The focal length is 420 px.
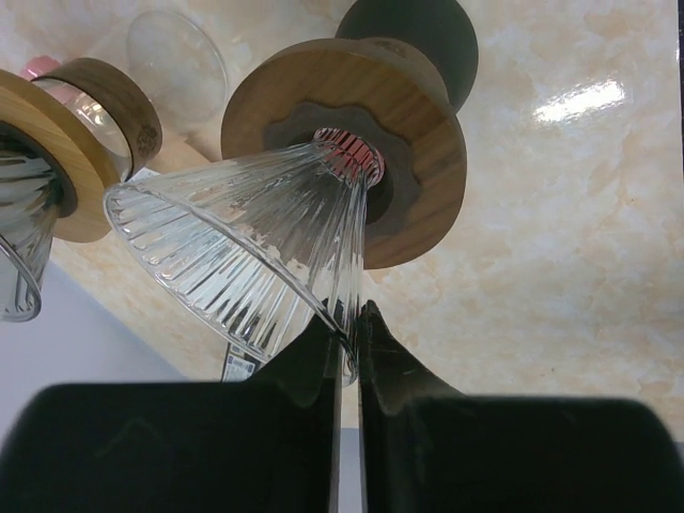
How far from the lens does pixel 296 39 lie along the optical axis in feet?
0.91

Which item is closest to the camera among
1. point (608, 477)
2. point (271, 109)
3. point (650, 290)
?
point (608, 477)

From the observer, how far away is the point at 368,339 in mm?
103

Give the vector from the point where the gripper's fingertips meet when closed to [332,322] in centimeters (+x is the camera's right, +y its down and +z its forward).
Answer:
(-0.5, -0.2, -3.6)

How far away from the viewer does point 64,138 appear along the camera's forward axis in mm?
193

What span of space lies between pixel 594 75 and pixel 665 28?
3.6 centimetres

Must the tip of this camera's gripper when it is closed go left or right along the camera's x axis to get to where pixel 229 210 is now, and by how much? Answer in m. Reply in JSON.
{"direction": "left", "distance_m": 0.032}

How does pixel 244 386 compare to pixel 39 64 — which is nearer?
pixel 244 386

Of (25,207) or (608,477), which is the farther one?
(25,207)

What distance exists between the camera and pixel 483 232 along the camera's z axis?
0.34 metres

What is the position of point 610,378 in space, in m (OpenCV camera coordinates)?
(0.269, 0.124, 0.422)

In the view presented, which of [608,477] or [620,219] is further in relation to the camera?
[620,219]

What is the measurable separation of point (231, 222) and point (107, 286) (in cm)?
56.8

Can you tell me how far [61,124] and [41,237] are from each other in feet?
0.18

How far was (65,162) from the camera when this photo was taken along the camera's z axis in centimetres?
20.4

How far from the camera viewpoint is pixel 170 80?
1.067ft

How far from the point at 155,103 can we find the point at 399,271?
259 millimetres

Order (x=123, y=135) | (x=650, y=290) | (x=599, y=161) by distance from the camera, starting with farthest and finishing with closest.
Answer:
(x=650, y=290)
(x=599, y=161)
(x=123, y=135)

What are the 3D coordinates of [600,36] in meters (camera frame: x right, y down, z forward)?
(0.140, -0.122, 0.229)

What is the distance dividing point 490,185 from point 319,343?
0.819 feet

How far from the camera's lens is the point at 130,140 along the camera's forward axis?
23.6 centimetres

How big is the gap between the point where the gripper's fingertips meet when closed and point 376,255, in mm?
45

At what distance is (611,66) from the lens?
237 mm

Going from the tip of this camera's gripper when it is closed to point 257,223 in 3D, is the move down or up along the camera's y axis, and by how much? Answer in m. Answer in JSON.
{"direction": "up", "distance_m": 0.028}

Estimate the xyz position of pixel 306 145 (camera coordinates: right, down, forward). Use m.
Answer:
(-0.015, -0.041, 0.154)

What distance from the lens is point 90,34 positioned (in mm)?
317

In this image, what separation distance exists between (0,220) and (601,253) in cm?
37.4
